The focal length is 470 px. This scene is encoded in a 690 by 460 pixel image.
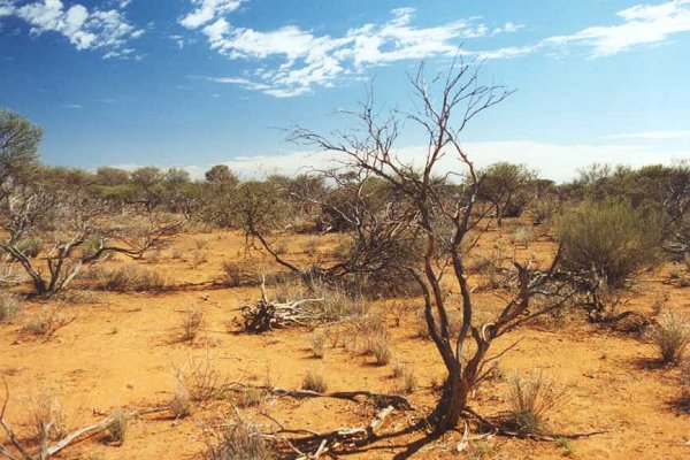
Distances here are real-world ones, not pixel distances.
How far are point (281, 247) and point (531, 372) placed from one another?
39.2ft

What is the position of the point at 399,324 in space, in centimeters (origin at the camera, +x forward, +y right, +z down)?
(832, 97, 168)

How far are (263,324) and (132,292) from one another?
14.7 ft

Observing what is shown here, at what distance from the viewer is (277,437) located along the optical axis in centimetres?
372

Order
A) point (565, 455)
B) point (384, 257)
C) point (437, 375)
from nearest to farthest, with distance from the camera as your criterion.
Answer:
point (565, 455)
point (437, 375)
point (384, 257)

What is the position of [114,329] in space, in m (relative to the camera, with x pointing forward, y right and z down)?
(7.97, -3.91, 1.69)

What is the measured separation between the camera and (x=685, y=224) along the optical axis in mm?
16000

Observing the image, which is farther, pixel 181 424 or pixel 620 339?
pixel 620 339

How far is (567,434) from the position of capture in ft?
14.4

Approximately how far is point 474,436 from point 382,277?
6.57 m

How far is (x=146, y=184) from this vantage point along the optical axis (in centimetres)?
3678

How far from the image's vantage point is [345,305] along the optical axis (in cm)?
869

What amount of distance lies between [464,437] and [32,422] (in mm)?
4030

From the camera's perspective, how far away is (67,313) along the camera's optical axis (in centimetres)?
886

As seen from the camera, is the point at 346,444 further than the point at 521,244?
No

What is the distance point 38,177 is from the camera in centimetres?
2072

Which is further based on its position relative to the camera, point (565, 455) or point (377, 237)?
point (377, 237)

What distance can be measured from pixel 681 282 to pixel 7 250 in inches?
584

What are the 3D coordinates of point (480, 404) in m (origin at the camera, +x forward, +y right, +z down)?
(5.08, 1.46, 1.89)

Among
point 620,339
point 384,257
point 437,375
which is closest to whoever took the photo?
point 437,375

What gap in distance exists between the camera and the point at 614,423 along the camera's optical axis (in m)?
4.61

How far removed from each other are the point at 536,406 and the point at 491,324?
1114 millimetres

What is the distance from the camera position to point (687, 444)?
13.6 feet
